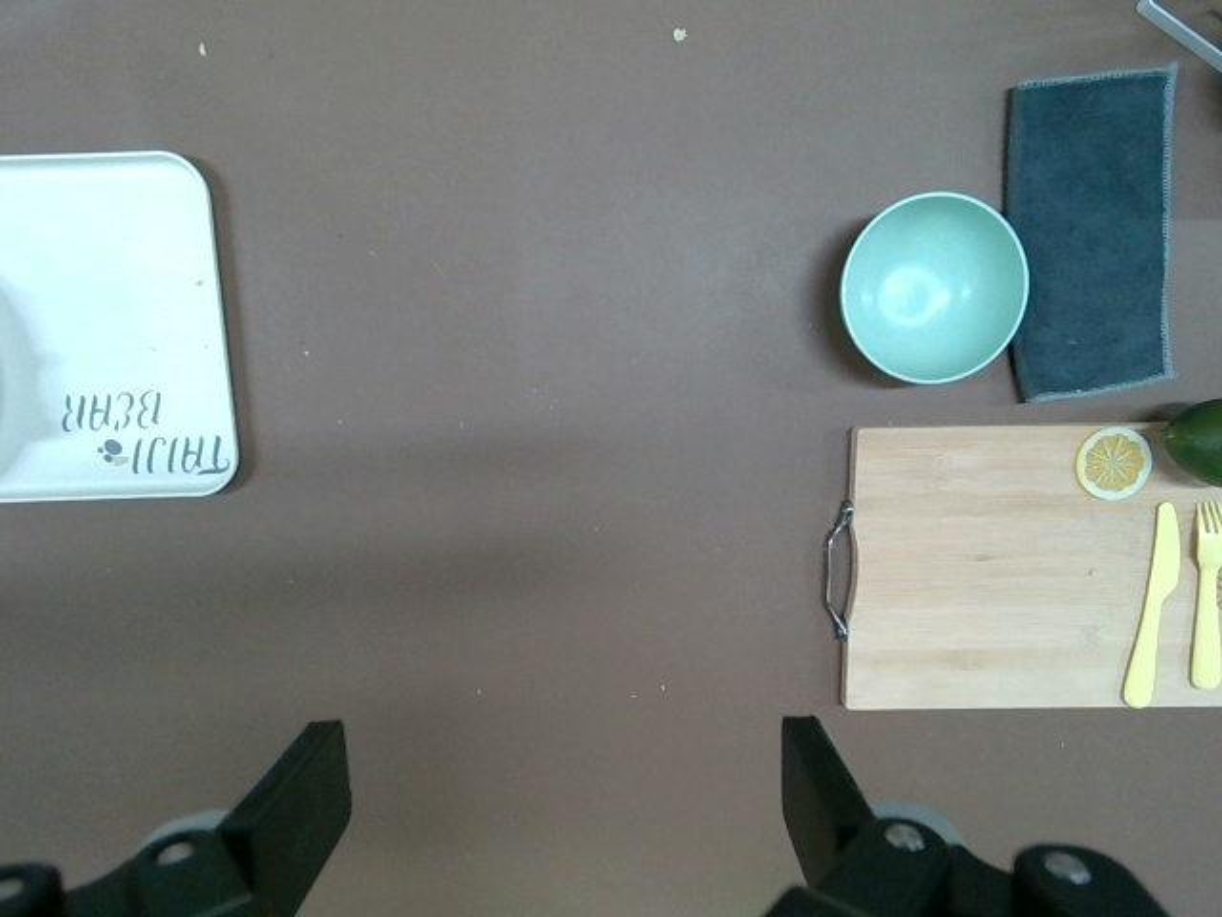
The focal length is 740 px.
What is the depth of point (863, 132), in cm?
55.6
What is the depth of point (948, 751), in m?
0.629
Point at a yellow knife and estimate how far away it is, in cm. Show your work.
Pixel: (1165, 562)
Edge pixels: (1136, 707), (1174, 510)
Span in the image = √((1174 - 1136)² + (707 - 510)²) = 201 px
True span ≈ 16.8 cm
Depth = focal length · true span / span in the image = 740 · 16.8 / 201 = 61.9 cm
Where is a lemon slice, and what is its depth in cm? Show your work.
Pixel: (1114, 463)
Edge pixels: (1075, 464), (1152, 464)
Span in the image = 1152 - 1075 = 77 px
True span ≈ 6.0 cm
Depth = focal length · true span / span in the image = 740 · 6.0 / 77 = 57.7 cm
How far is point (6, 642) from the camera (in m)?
0.627
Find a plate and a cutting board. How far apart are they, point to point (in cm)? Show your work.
Plate: pixel (117, 392), depth ≈ 59.2 cm
Cutting board: pixel (999, 593), depth ≈ 59.8 cm
Offset in the image plane ≈ 73.4 cm
Depth offset = 59.8 - 59.2 = 0.6 cm
Straight-line distance = √(offset in the image plane² + depth offset²) = √(73.4² + 0.6²) = 73.4 cm
